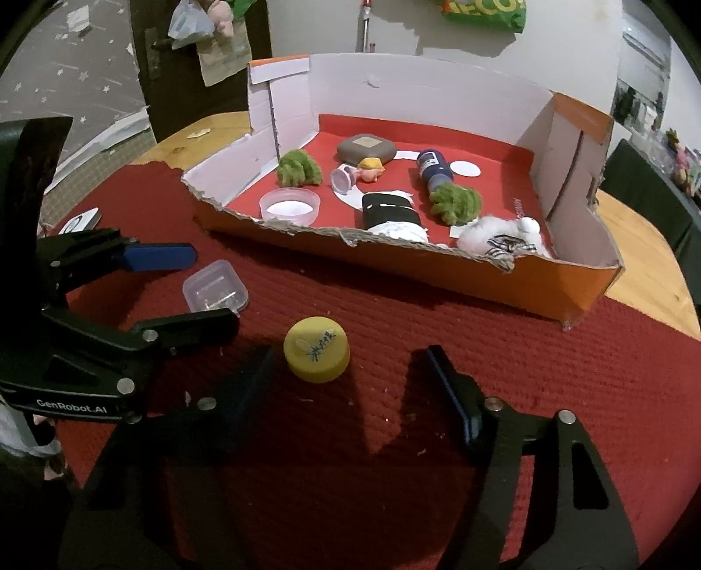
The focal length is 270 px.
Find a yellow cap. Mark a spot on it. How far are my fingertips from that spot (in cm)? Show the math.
Where the fingertips would meet: pixel (350, 360), depth ≈ 12.9 cm
Yellow cap: pixel (316, 349), depth ≈ 11.4 cm
Forward = object depth − fingertip depth = 11.4 − 12.9 = -1.5 cm
Right of the fingertips ≈ -1.5 cm
Down from the fingertips ≈ -0.9 cm
Straight-line distance = √(forward² + right² + down²) = √((-1.5)² + (-1.5)² + (-0.9)²) = 2.3 cm
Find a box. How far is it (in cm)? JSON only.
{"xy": [438, 263], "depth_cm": 11.0}
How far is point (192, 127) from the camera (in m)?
0.437
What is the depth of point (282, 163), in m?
0.197
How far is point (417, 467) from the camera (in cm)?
9.0
